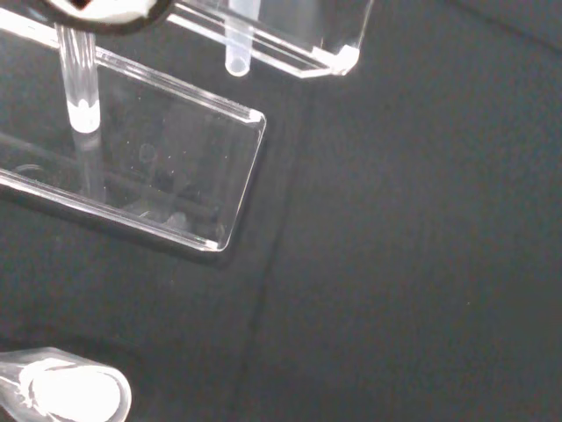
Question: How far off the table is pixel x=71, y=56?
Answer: It's 80 mm up.

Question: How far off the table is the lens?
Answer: It's 306 mm up.

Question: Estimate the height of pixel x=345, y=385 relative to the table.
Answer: Its height is 0 mm.

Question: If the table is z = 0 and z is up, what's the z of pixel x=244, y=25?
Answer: It's 185 mm up.

